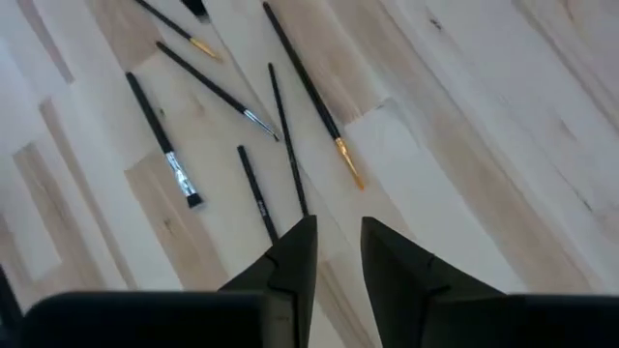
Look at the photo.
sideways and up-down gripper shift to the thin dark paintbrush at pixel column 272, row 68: 4.2 cm left / 4.8 cm up.
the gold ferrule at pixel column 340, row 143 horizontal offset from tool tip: 1.3 cm right.
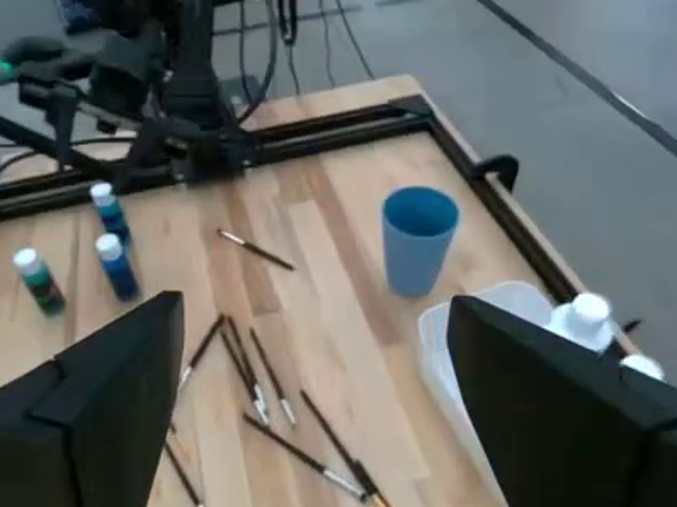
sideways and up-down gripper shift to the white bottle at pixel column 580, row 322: 25.4 cm right / 18.5 cm down.
